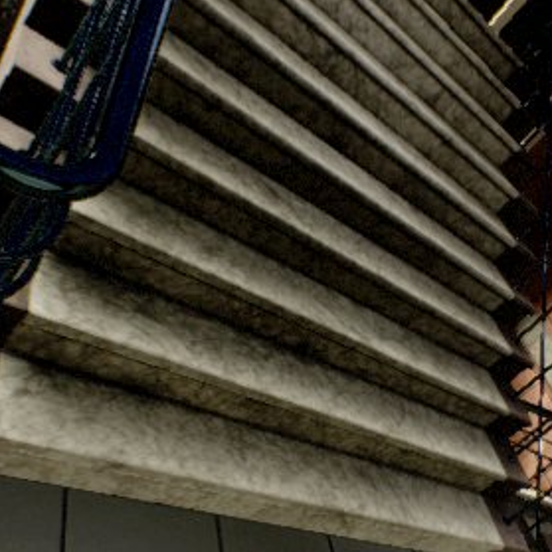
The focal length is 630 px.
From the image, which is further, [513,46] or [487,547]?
[513,46]

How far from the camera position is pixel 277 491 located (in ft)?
7.09

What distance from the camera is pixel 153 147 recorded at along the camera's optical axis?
227cm

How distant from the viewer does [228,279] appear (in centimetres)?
229

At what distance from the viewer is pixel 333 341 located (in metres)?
2.57

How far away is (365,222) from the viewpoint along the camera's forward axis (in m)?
2.95

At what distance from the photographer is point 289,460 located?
232cm

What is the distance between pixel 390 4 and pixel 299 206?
4.96 feet

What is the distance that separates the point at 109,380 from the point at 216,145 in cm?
102

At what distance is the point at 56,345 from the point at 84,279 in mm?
233

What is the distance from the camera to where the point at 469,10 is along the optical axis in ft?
12.7

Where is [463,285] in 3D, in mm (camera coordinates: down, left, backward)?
(55, -1013, -3289)

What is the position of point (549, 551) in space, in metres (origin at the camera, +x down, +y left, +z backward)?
(1.64, -1.62, -3.36)

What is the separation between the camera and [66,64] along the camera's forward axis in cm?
224

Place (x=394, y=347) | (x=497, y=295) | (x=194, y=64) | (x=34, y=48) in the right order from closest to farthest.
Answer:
1. (x=34, y=48)
2. (x=194, y=64)
3. (x=394, y=347)
4. (x=497, y=295)

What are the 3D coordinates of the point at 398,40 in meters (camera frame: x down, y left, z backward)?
(-1.17, -0.65, -3.34)

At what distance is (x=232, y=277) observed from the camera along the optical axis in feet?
7.61

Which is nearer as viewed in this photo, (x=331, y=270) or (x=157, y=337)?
(x=157, y=337)

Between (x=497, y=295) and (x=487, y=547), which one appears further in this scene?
(x=497, y=295)

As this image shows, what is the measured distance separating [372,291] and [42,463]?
151 cm

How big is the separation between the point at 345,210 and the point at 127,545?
1654mm

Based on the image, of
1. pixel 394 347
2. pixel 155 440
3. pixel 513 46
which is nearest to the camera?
pixel 155 440

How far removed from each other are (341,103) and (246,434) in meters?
1.53
